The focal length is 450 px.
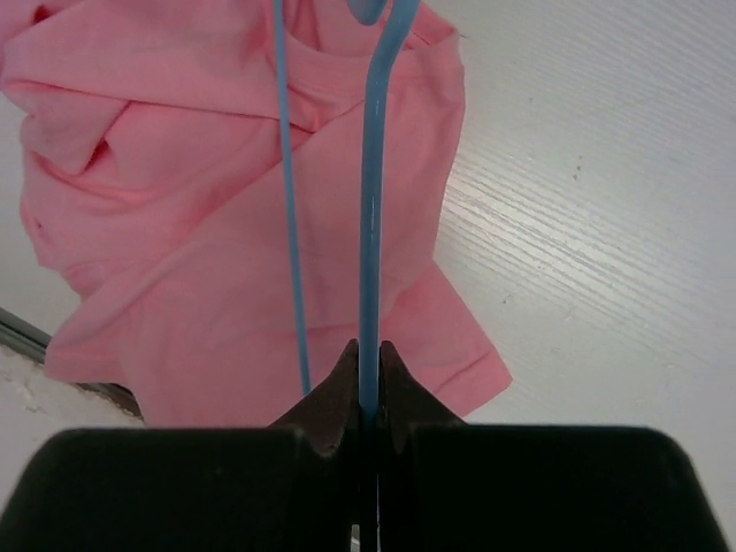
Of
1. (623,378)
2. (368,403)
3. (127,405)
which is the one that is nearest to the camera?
(368,403)

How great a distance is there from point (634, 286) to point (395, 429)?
217mm

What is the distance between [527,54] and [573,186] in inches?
2.90

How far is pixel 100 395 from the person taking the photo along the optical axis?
288mm

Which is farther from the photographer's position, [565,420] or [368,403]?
[565,420]

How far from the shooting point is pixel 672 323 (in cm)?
24.1

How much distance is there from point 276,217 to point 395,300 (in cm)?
7.5

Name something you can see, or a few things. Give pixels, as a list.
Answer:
- hanger (372, 206)

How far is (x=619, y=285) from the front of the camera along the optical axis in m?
0.24

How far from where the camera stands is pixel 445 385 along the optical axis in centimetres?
25.5

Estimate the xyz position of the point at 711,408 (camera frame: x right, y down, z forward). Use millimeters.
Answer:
(188, 69, 245)

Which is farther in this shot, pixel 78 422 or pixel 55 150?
pixel 78 422

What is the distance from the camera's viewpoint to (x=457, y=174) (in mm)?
244

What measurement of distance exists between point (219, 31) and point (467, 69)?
12.8 centimetres

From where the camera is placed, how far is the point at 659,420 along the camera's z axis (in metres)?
0.25

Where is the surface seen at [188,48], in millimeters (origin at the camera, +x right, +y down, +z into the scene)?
(-88, -114, 216)

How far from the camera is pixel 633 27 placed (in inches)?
8.91

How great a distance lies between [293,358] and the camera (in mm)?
251
